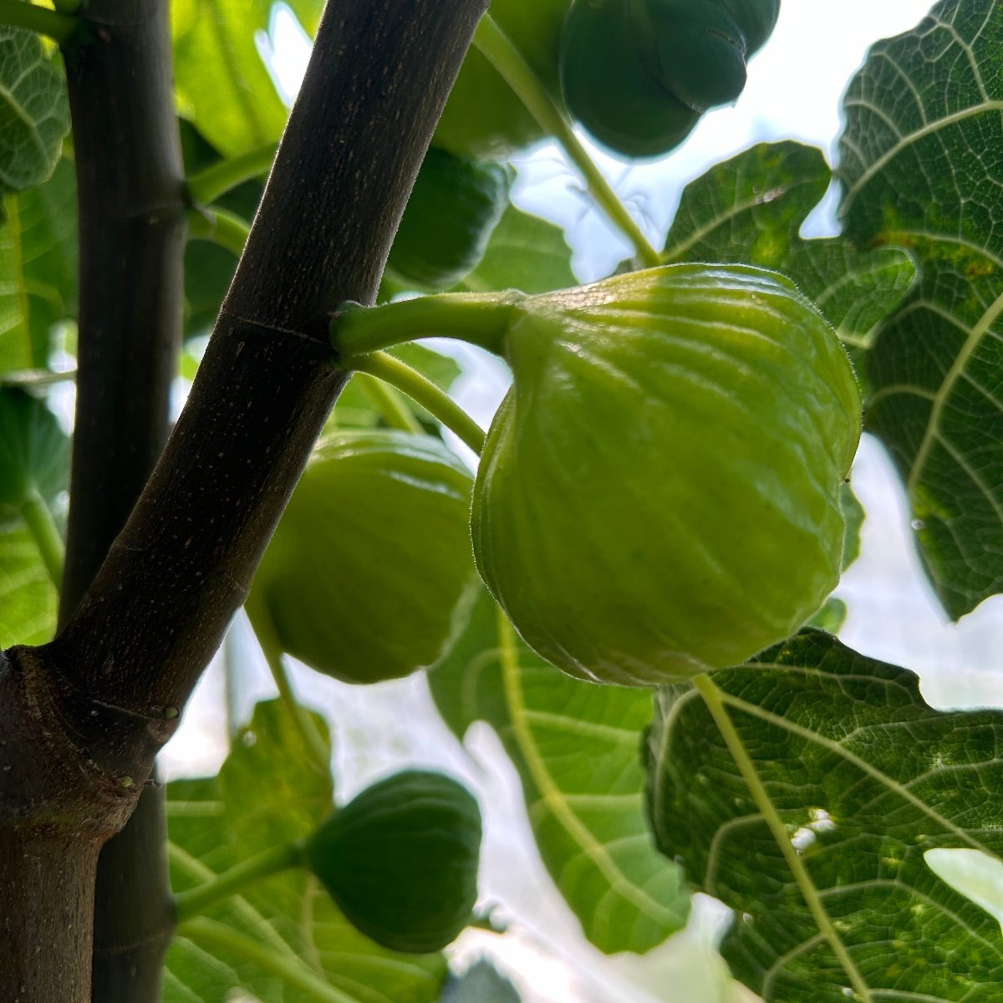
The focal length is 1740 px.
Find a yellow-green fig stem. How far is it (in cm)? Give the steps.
Location: (425, 321)
Edge pixels: (331, 333), (523, 299)
Span in the image = √((523 - 331)² + (333 - 299)²) = 195 px
Actual span ≈ 2.4 cm
Depth = focal length × actual span / span in the image = 1740 × 2.4 / 195 = 21.4 cm
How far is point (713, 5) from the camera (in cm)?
27.6
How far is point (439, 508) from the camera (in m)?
0.284
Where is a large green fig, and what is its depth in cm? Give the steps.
Location: (665, 472)
Edge pixels: (583, 677), (749, 267)
Span in the image = √((749 - 583)² + (677 - 267)²) = 442 px
Actual span ≈ 5.2 cm
Depth = focal length × actual span / span in the image = 1740 × 5.2 / 442 = 20.5 cm
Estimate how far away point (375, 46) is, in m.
0.217
